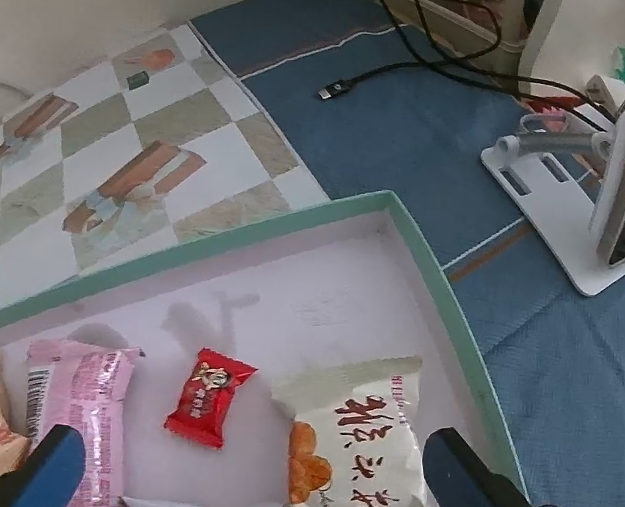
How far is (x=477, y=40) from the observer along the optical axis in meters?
0.336

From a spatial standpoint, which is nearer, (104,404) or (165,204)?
(104,404)

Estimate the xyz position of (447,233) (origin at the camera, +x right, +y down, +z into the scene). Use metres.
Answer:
(0.074, -0.012, 0.215)

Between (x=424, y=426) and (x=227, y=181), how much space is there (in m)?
0.177

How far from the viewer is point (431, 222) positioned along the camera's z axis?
8.69 inches

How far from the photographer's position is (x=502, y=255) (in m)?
0.207

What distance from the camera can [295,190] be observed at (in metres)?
0.237

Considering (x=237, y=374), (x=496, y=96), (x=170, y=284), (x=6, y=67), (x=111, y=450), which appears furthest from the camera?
(x=6, y=67)

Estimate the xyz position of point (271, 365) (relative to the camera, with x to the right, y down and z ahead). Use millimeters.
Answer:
(-18, 51, 179)

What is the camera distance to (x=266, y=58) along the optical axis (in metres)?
0.322

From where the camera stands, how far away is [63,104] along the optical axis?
0.323 meters

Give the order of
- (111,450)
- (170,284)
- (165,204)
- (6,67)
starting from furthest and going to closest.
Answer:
(6,67) → (165,204) → (170,284) → (111,450)

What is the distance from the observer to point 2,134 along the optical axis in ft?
1.035

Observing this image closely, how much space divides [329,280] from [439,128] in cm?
14.2

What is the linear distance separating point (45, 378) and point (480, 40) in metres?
0.431

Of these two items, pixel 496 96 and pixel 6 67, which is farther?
pixel 6 67

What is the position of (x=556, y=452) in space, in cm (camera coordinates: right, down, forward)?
(11.9, 8.6, 15.0)

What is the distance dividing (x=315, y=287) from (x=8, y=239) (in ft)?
0.741

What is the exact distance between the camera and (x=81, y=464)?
0.276 feet

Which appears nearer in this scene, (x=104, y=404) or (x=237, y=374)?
(x=104, y=404)

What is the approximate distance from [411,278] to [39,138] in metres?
0.336

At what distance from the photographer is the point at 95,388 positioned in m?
0.139

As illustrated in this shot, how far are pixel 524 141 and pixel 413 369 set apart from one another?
16.4 centimetres
